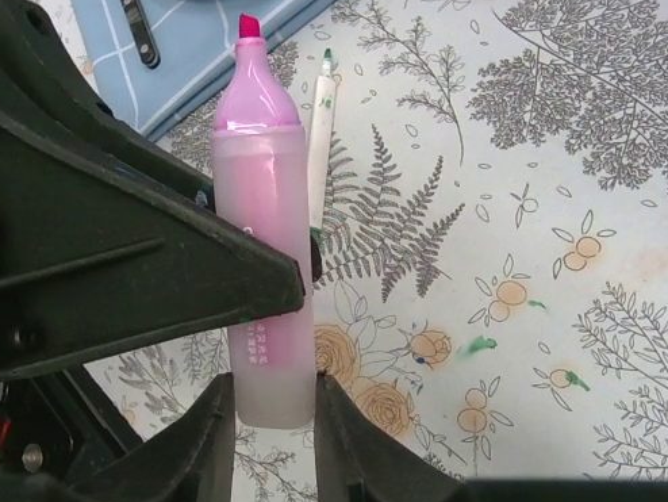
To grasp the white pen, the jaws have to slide right.
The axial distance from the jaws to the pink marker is 3.1 cm.
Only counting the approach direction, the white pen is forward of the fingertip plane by 21.2 cm.
